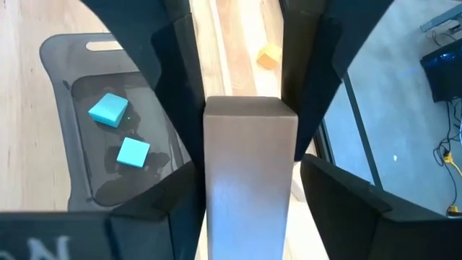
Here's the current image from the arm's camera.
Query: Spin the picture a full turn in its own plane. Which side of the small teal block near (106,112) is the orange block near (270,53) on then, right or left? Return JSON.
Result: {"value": "right"}
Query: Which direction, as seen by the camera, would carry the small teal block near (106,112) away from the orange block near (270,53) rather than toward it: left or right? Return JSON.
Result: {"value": "left"}
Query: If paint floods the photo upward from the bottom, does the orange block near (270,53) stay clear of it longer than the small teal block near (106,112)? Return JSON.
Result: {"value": "yes"}
